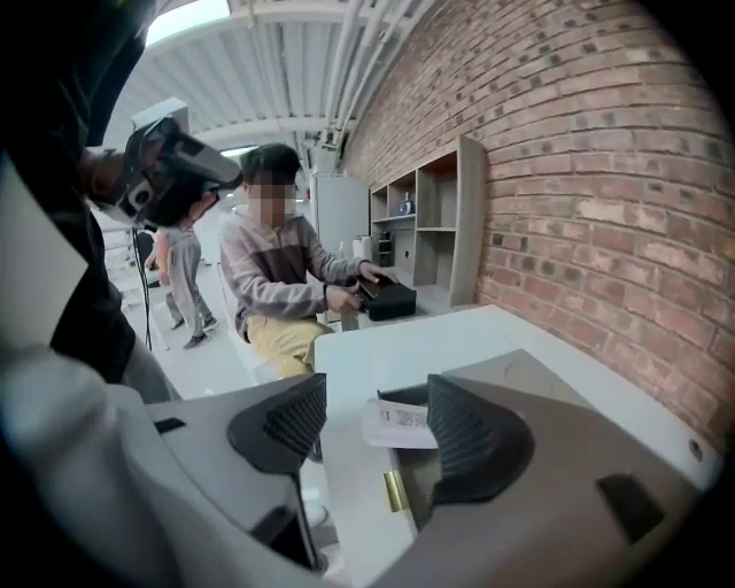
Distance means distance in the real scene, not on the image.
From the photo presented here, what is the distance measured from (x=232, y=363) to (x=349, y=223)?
162.1cm

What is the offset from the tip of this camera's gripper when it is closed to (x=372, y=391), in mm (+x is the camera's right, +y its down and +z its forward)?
(12, 104, 148)

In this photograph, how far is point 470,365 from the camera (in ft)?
0.758

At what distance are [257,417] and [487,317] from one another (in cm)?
56.9

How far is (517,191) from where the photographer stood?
38.5 cm

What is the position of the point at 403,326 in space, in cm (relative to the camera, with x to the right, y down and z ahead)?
(8.6, 8.8, 43.3)

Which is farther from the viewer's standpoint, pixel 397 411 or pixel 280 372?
pixel 280 372

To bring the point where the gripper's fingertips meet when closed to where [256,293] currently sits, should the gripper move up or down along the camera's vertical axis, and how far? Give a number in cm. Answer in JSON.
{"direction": "up", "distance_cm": 5.0}

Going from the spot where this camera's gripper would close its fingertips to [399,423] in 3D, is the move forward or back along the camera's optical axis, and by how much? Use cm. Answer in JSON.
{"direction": "forward", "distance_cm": 4.0}

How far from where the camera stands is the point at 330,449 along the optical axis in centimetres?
16.6

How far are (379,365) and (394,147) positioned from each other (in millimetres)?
1428

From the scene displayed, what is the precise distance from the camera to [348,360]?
12.66 inches

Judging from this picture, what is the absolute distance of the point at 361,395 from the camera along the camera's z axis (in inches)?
9.70

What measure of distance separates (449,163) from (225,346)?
217.1 centimetres

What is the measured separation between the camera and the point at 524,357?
229 millimetres

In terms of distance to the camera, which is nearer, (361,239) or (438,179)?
(438,179)

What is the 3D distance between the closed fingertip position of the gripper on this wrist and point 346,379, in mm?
197

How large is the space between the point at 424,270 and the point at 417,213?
0.263 meters

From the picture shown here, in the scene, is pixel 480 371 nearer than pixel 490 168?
Yes

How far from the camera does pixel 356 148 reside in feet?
6.629

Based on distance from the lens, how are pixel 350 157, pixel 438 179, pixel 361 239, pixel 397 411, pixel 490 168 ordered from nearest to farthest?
pixel 397 411 → pixel 490 168 → pixel 438 179 → pixel 361 239 → pixel 350 157

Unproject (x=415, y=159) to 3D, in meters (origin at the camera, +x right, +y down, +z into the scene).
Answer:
(0.267, -0.786, 0.861)

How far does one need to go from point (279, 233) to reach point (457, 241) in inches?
24.37

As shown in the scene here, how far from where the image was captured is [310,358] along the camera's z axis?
1.617ft

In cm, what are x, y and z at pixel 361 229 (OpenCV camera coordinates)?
(-8.2, -60.3, 160.1)

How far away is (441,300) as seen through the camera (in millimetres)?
641

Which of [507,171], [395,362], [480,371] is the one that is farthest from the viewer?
[507,171]
